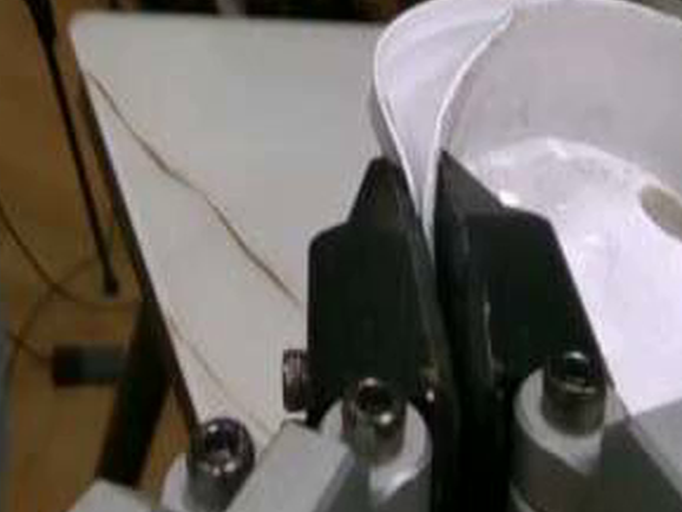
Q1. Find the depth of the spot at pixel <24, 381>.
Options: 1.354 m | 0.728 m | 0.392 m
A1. 1.354 m

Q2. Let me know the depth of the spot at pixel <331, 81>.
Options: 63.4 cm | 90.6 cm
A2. 63.4 cm

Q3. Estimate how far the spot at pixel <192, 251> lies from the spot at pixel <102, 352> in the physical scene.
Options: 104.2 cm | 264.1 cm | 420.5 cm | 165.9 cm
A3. 104.2 cm

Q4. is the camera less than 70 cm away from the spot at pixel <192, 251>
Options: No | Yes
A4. Yes

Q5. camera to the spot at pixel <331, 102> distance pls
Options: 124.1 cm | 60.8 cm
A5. 60.8 cm

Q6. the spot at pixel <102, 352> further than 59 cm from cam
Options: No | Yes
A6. Yes

